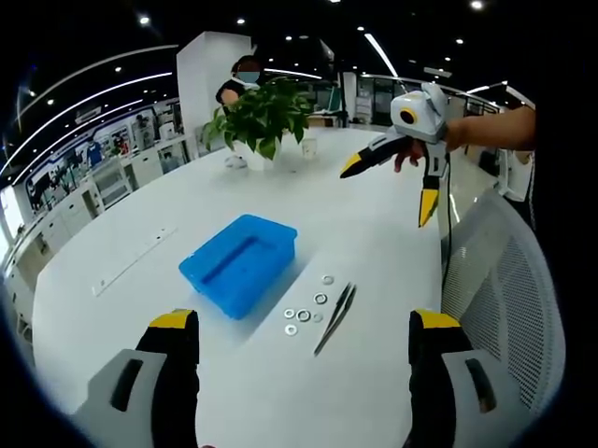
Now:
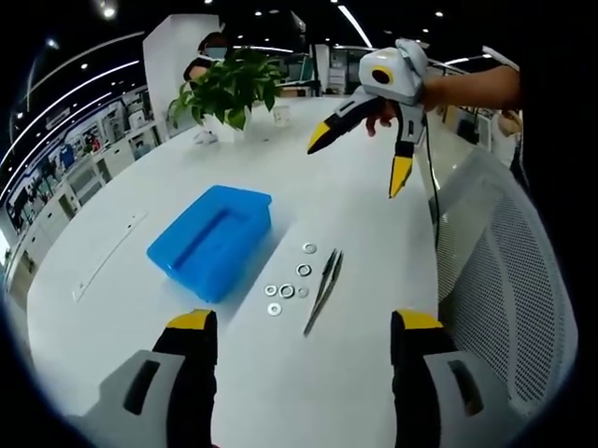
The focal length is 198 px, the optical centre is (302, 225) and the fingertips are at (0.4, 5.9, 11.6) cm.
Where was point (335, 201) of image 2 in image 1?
[356, 236]
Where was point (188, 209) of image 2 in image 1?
[220, 233]
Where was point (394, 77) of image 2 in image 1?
[418, 117]
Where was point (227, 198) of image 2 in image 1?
[256, 227]
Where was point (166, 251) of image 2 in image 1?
[197, 268]
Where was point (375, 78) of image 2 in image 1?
[402, 119]
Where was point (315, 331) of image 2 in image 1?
[325, 352]
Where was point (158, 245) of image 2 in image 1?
[190, 261]
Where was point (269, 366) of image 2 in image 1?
[281, 379]
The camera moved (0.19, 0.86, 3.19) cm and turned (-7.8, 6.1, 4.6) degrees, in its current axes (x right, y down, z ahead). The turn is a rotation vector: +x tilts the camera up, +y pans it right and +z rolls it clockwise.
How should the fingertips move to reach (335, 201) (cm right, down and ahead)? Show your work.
Match in image 1: (356, 236)
Lens distortion: small
With the camera's turn undone = (356, 236) rotated by (7.8, -6.1, -4.6) degrees = (334, 206)
Disparity in y = 206 - 201 = 5 px, too small to triangulate
Depth ≈ 34.6 cm
Right of the camera ≈ 5.9 cm
Down from the camera ≈ -4.4 cm
From the fingertips = (right, down, depth) - fingertips = (5.9, -4.4, 34.6) - (0.4, 5.9, 11.6) = (5.5, -10.3, 23.0) cm
Between the fingers? no
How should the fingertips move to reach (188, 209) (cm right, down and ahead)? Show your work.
Match in image 1: (220, 233)
Lens distortion: too large to triangulate
Depth ≈ 26.4 cm
Right of the camera ≈ -17.4 cm
Down from the camera ≈ -2.5 cm
From the fingertips = (right, down, depth) - fingertips = (-17.4, -2.5, 26.4) - (0.4, 5.9, 11.6) = (-17.8, -8.4, 14.8) cm
Between the fingers? no
